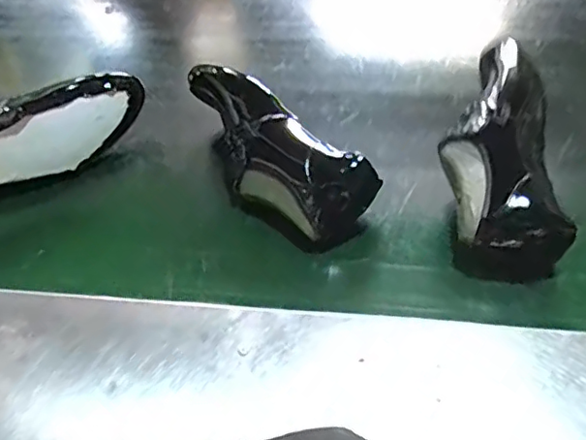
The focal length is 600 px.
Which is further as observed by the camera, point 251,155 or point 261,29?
point 261,29

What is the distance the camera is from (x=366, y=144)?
697 mm

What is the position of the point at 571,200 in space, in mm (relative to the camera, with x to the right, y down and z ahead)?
(282, -20, 604)

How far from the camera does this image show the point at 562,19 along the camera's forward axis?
813mm

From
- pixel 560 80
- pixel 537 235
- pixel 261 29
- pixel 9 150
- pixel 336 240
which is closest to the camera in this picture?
pixel 537 235

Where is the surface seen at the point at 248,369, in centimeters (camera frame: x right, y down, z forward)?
(-3.6, 12.2, 48.6)

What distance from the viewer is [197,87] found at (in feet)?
2.27

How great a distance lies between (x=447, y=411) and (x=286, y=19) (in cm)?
63.6

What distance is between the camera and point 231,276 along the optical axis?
1.929 ft

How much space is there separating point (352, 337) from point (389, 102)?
1.141ft

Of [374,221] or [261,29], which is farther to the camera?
[261,29]

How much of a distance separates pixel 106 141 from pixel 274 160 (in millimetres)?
221

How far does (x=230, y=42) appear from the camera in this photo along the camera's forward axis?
85.1 cm

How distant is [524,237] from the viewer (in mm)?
539

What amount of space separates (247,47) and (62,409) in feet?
1.82

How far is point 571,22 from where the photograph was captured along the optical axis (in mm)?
810

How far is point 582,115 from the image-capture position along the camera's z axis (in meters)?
0.69

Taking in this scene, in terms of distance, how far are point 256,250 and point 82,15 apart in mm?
597

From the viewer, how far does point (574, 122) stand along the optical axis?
2.238ft

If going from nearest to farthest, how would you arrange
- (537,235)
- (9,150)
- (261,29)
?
(537,235), (9,150), (261,29)

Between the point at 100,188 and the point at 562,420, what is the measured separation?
1.794 ft

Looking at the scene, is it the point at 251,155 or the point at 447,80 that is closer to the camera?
the point at 251,155

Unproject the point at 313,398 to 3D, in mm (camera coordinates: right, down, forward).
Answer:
(16, 140, 466)
